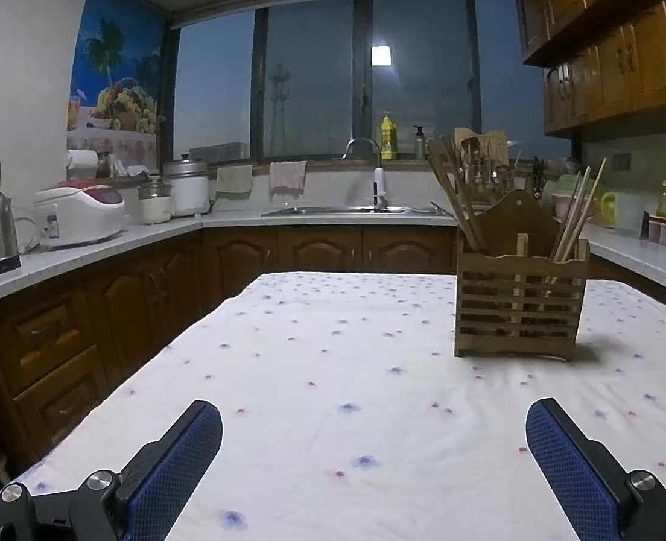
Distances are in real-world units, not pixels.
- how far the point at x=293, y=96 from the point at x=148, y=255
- about 1.40 m
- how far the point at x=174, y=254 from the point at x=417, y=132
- about 1.38 m
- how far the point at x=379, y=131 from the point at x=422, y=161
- about 0.36 m
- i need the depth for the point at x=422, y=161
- about 1.88 m
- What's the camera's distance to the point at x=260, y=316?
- about 0.52 m
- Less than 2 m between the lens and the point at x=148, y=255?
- yes
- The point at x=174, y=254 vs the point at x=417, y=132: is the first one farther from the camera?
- no
